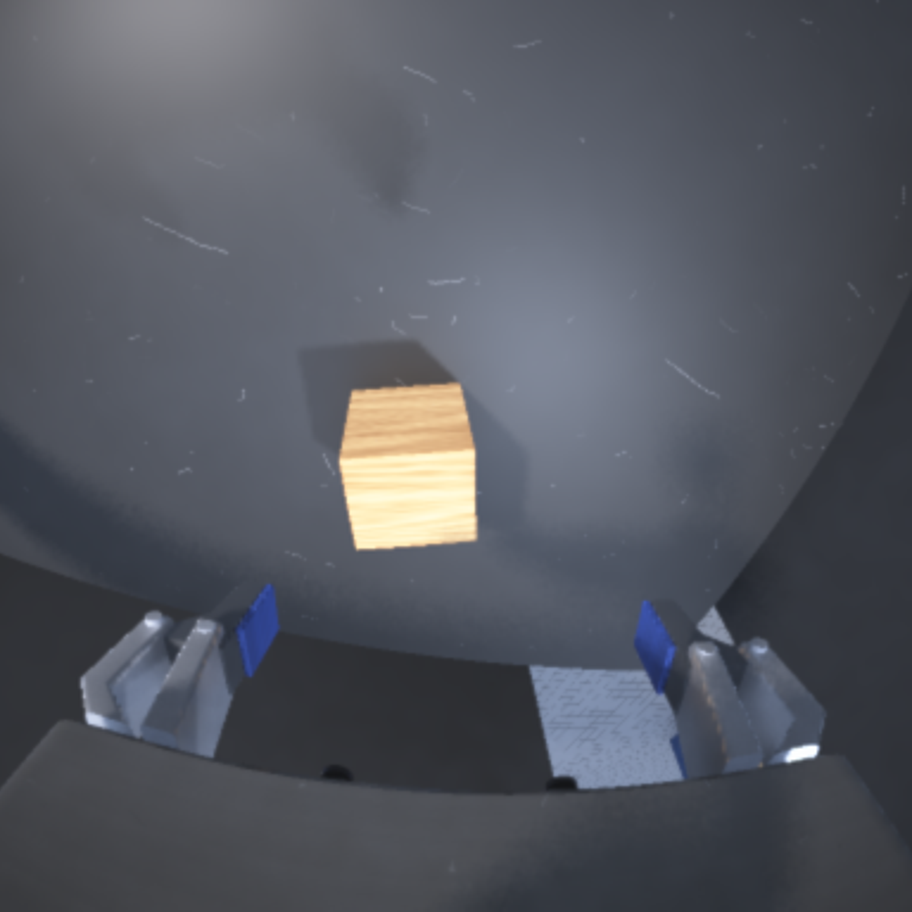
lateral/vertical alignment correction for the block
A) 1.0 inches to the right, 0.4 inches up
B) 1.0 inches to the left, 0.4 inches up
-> B
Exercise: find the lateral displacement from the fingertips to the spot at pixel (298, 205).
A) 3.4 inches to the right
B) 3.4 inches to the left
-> B
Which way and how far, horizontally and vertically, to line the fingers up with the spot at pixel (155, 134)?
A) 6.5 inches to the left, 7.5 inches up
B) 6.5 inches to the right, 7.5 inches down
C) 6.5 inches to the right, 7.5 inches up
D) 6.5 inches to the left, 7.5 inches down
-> A
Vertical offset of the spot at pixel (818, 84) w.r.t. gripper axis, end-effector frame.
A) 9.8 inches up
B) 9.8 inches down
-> A
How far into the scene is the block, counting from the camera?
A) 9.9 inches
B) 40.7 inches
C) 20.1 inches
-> A
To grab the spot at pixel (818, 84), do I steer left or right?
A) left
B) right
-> B
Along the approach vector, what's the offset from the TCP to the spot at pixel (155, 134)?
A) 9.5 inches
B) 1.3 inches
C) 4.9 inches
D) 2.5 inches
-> C
